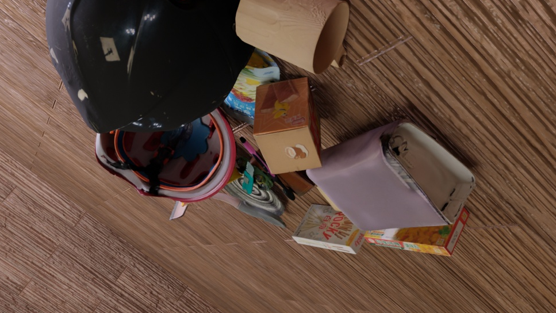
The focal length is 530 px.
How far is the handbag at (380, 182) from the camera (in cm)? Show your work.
Edges: (307, 175), (473, 175)
True size ≈ 23.2 cm
Apparent size = 473 − 307 = 166 px
Depth = focal length × true size / apparent size = 530 × 23.2 / 166 = 74.1 cm
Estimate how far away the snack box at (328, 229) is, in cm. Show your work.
Edges: (297, 227), (364, 240)
True size ≈ 13.1 cm
Apparent size = √((364 − 297)² + (240 − 227)²) = 68 px
Depth = focal length × true size / apparent size = 530 × 13.1 / 68 = 102.1 cm
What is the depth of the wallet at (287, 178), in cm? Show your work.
Edges: (257, 150), (298, 197)
True size ≈ 11.7 cm
Apparent size = √((298 − 257)² + (197 − 150)²) = 62 px
Depth = focal length × true size / apparent size = 530 × 11.7 / 62 = 100.0 cm
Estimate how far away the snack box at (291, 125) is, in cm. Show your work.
Edges: (287, 80), (287, 173)
True size ≈ 13.2 cm
Apparent size = 173 − 80 = 93 px
Depth = focal length × true size / apparent size = 530 × 13.2 / 93 = 75.2 cm
